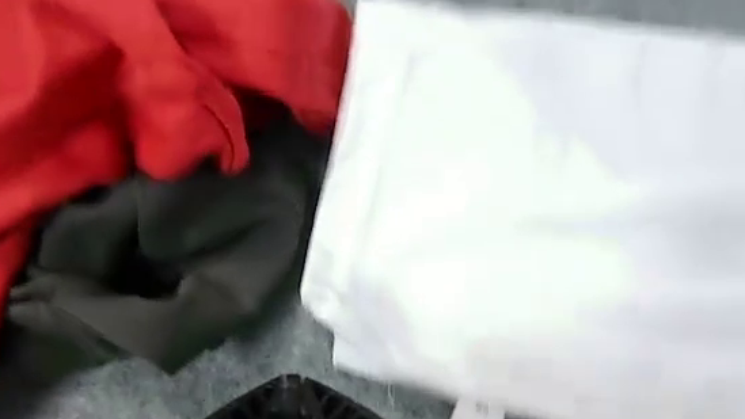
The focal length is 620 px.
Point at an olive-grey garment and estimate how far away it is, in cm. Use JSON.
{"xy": [149, 269], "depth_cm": 20.9}
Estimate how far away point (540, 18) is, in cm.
23.5
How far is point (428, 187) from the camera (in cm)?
21.9
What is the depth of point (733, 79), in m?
0.225
